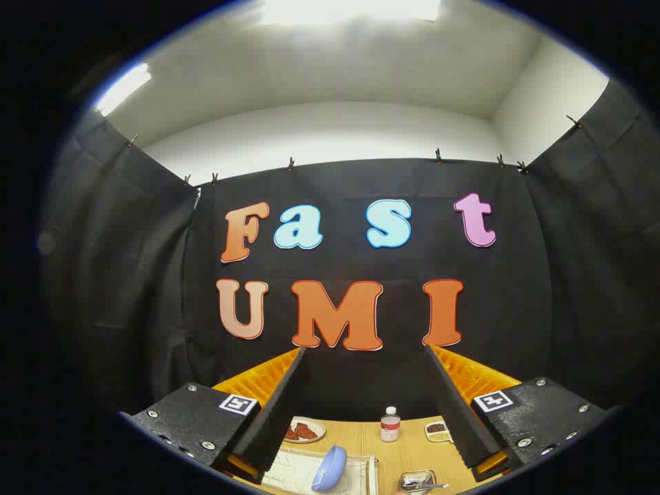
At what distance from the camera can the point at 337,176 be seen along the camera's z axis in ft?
3.38

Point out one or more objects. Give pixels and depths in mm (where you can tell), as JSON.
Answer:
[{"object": "blue plate", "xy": [331, 469]}, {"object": "small basket", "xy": [418, 476]}, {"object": "little tray", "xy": [438, 431]}, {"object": "dish rack", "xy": [293, 474]}, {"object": "wooden table", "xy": [410, 449]}, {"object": "small bottle", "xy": [390, 423], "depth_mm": 414}]

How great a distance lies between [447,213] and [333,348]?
0.76m

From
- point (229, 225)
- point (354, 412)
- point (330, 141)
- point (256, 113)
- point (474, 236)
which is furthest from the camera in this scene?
point (256, 113)

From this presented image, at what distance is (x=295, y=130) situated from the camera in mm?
1638

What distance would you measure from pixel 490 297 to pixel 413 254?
1.187 ft

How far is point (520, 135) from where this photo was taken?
3.790ft

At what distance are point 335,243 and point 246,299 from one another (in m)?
0.47

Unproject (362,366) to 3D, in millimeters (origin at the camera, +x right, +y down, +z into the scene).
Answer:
(102, 486, 696)

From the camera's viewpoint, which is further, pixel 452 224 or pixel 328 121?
pixel 328 121

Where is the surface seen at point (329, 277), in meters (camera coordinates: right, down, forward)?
(-0.003, 0.129, 0.845)

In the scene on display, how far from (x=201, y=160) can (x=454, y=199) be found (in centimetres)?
208.9

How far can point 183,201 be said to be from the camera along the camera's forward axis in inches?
44.25

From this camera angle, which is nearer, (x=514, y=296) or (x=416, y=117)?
(x=514, y=296)

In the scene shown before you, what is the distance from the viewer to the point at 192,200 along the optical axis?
1.19 metres

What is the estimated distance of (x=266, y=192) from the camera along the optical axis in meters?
1.10

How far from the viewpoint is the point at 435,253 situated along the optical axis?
0.78m

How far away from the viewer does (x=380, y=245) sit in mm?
839
